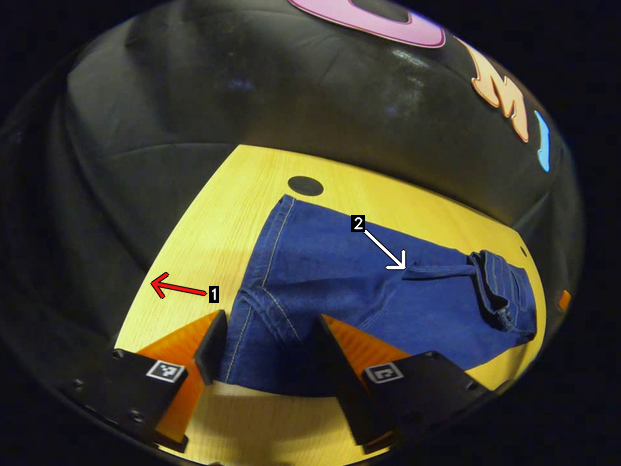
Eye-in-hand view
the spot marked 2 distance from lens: 229mm
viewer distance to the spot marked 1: 144mm
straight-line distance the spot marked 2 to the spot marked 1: 269mm
